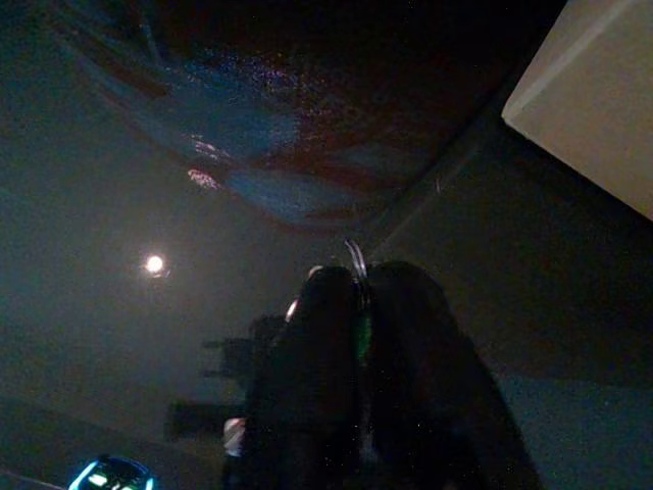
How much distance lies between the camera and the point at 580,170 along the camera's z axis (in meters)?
0.124

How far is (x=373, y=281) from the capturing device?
0.084 meters

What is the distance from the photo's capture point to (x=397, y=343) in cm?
6.7

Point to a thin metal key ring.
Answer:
[356,255]

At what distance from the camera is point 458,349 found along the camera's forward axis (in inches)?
2.53

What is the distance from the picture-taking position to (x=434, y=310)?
0.235 feet

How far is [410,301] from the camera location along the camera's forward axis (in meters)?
0.074

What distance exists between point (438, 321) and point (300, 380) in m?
0.025

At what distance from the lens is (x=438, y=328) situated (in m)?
0.067

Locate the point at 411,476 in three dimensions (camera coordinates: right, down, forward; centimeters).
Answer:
(1.3, 3.5, 6.0)

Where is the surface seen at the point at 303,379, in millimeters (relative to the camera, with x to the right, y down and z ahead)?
(-3, 20, 60)

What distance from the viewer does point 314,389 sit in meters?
0.059
